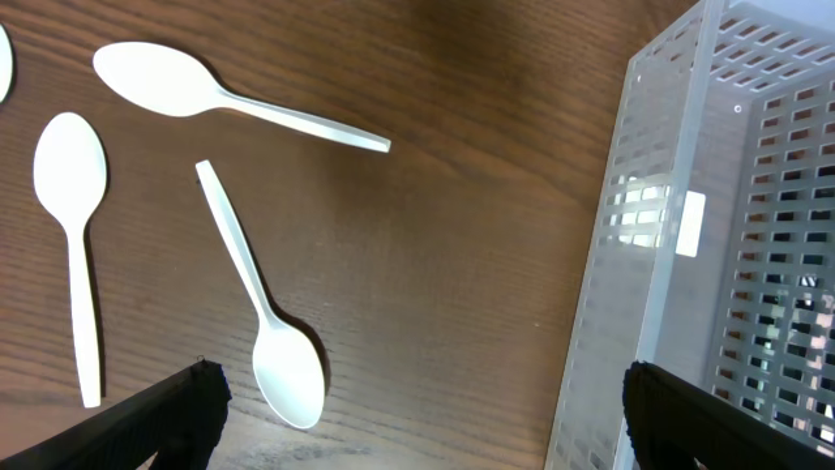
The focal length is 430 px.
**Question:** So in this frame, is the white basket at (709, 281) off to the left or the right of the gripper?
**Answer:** right

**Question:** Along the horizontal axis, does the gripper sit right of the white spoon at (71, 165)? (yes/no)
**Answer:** Yes.

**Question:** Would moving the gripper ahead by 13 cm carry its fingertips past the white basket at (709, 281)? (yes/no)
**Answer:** No.

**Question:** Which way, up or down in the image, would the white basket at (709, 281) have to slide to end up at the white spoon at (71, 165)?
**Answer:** up

